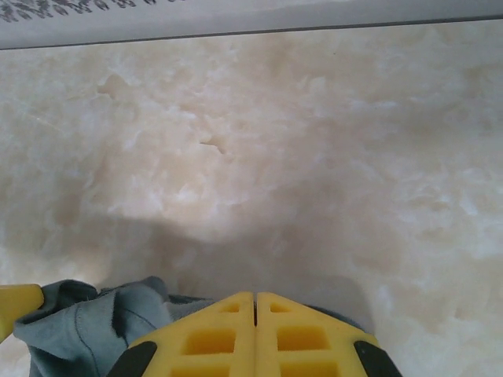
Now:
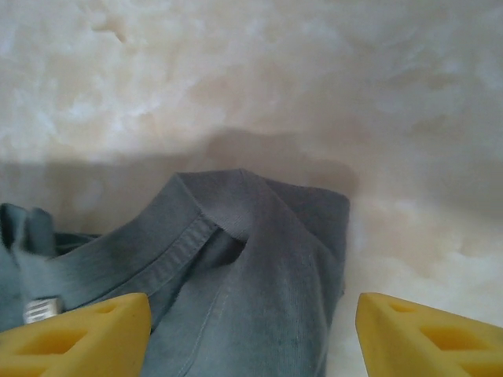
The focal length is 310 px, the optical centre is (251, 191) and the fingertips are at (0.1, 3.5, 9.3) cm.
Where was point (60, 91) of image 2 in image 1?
[170, 180]
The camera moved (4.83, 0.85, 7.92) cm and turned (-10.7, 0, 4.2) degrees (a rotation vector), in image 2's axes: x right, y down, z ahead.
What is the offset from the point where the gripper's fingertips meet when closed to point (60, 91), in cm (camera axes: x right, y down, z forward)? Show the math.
In image 1: (170, 180)
Lens distortion: small
Without the rotation = (170, 180) rotated by (10.7, 0, -4.2) degrees = (165, 127)
Shift in x = 165 - 60 = 105 px
Pixels from centre = 165 - 251 = -86 px
Depth = (focal length * move right - pixels from centre * move ahead) / shift = (310 * 4.83 - (-86) * 7.92) / 105 = (1497.3 - (-681.12)) / 105 = 2178.42 / 105 = 20.7 cm
Right of the camera: about -12.9 cm
Down from the camera: about -6.8 cm
From the fingertips = (right, down, depth) - fingertips = (-12.9, -6.8, 20.7) - (0.1, 3.5, 9.3) = (-13.0, -10.3, 11.4) cm
Is that point where the fingertips would close? no
